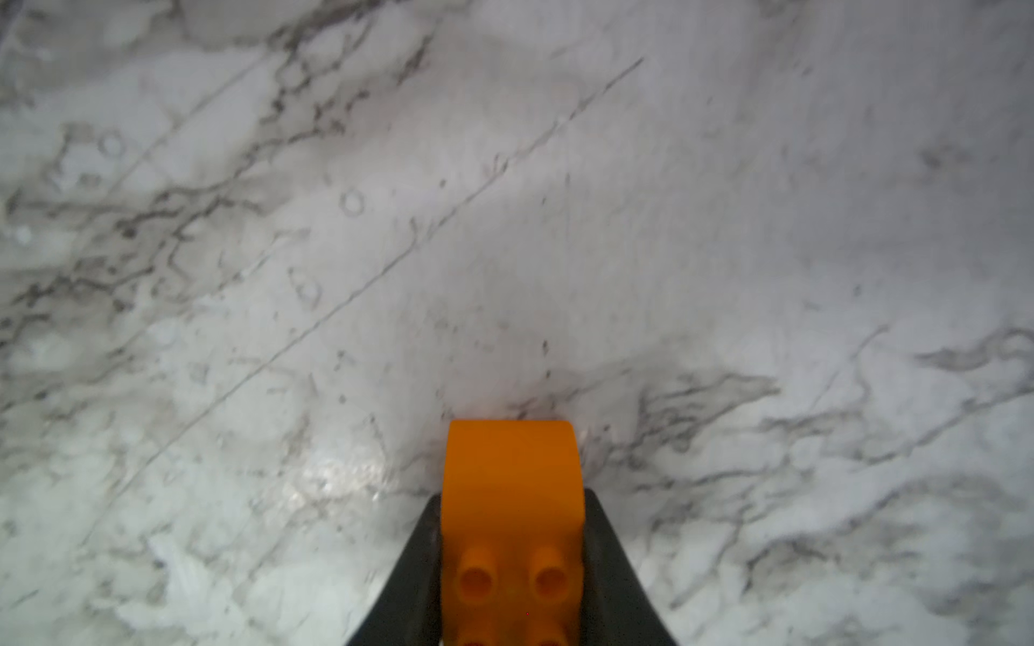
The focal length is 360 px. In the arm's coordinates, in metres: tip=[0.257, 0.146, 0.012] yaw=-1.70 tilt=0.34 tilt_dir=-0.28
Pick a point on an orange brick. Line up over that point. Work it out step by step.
Orange brick: pixel (512, 464)
Spot straight below the gripper: (505, 519)
Gap right in the picture ≈ 0.001 m
Gap up in the picture ≈ 0.020 m
Picture right, in the arm's axes = (cos(yaw), sin(yaw)) = (cos(-1.70), sin(-1.70)) = (-0.129, -0.992)
Picture up, in the arm's axes = (-sin(yaw), cos(yaw)) = (0.992, -0.129)
Move = gap right · picture right + gap up · picture up = 0.001 · (-0.129, -0.992) + 0.020 · (0.992, -0.129) = (0.020, -0.004) m
Goal = tip + move = (0.257, 0.146) + (0.020, -0.004) = (0.277, 0.142) m
Length of the move = √(0.020² + (-0.004)²) = 0.02040 m
Lined up already (within 0.02 m)? 0.02040 ≥ 0.02, so no
